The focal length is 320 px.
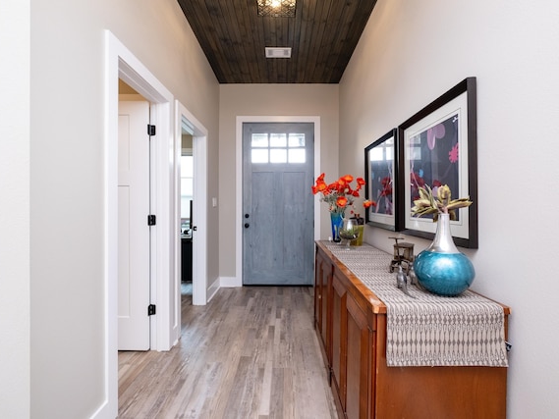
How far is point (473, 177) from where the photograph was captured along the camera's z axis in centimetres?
126

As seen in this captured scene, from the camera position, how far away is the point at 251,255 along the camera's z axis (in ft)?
14.7

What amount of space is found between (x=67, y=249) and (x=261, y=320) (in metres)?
2.24

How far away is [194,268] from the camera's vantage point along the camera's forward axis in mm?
3639

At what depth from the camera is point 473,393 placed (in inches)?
40.5

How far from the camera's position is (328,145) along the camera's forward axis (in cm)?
447

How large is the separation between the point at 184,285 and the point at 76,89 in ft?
12.2

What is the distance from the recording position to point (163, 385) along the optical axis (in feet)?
6.65

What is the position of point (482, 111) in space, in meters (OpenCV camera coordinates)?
(0.76, -0.37, 1.23)

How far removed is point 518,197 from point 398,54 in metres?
1.47

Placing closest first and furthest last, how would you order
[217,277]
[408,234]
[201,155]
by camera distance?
[408,234]
[201,155]
[217,277]

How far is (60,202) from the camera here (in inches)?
49.3

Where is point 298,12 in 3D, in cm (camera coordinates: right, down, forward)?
(16, -173, 279)

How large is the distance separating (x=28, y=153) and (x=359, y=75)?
9.90 ft

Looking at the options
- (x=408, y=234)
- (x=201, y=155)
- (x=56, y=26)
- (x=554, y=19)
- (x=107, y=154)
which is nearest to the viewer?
(x=554, y=19)

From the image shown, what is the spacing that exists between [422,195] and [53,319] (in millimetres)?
1494

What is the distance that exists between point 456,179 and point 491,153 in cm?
22

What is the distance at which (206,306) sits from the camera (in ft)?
11.8

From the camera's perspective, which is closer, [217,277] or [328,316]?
[328,316]

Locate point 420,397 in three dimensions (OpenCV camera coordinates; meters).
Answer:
(0.45, 0.60, 1.03)

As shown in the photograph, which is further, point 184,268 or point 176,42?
point 184,268

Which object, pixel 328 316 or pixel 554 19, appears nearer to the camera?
pixel 554 19

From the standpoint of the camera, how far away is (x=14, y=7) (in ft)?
3.19
